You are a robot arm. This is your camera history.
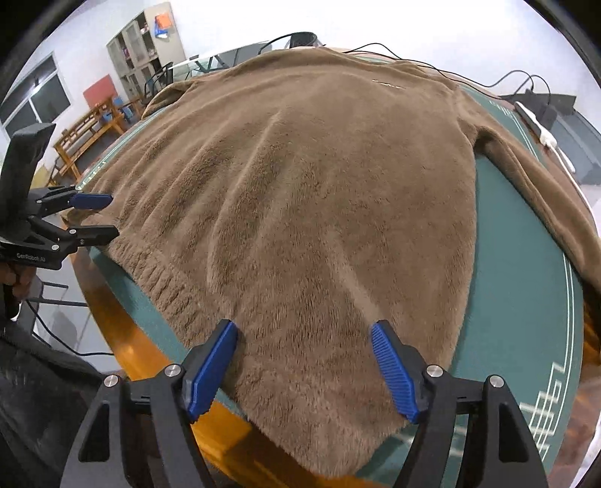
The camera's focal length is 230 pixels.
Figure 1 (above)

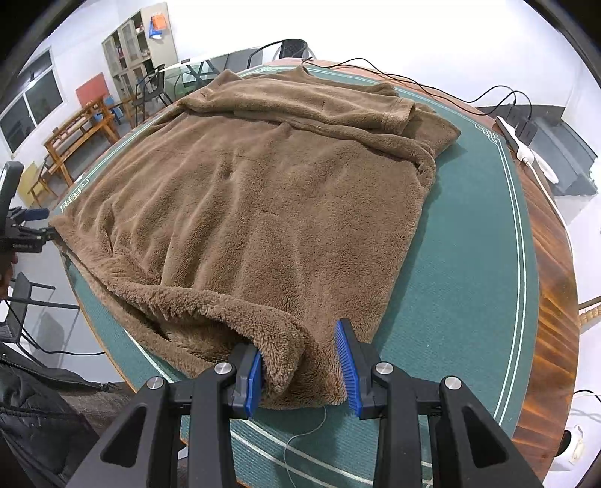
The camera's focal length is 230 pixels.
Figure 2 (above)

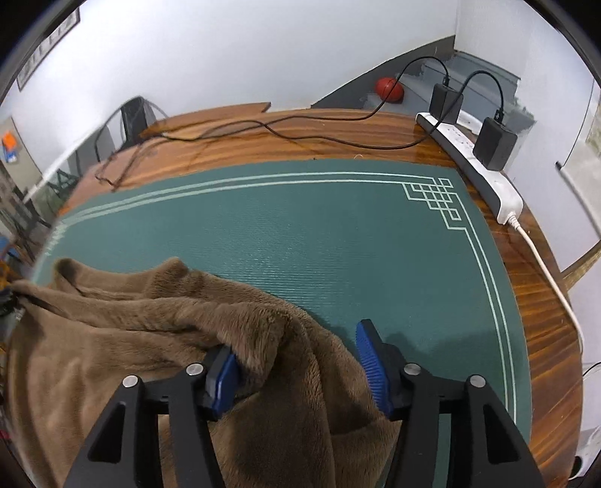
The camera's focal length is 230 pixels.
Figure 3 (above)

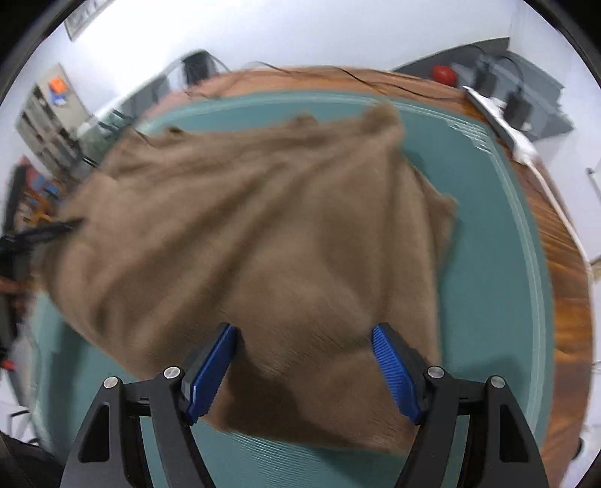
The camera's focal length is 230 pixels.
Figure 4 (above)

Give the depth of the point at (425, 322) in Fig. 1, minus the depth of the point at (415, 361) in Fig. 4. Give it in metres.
0.035m
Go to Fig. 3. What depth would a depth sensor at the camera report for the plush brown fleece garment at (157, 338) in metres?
0.126m
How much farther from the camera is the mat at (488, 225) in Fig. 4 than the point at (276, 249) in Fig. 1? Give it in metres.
0.057m
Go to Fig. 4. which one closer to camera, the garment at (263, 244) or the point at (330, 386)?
The point at (330, 386)
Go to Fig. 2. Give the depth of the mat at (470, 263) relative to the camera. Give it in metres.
0.184m
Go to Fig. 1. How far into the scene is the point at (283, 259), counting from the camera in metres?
0.132m
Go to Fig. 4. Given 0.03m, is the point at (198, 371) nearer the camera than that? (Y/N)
N
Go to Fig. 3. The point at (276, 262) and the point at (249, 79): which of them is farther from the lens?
The point at (249, 79)
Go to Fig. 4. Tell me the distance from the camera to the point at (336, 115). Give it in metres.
0.288m
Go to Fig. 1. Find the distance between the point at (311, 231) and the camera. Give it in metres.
0.139m
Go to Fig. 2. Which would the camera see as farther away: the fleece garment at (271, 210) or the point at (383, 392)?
The fleece garment at (271, 210)
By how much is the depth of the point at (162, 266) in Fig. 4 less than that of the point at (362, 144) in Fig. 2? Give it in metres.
0.098m
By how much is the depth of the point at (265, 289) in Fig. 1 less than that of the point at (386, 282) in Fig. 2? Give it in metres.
0.039m
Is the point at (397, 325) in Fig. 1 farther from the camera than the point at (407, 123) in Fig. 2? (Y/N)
N
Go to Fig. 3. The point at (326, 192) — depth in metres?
0.252m
